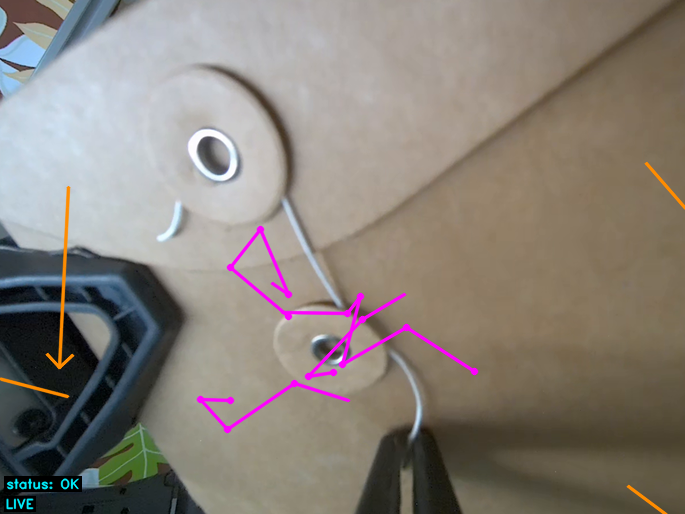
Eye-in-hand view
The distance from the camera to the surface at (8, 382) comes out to 121 millimetres.
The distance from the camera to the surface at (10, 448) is 121 millimetres.
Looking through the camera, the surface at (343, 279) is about 73 millimetres away.
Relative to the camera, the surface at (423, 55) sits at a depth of 48 millimetres.
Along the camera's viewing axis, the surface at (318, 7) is 50 millimetres out.
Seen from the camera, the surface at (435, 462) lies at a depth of 82 millimetres.
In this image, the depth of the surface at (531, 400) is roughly 72 millimetres.
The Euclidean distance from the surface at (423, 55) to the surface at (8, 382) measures 134 millimetres.
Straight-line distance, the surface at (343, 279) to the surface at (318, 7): 41 millimetres.
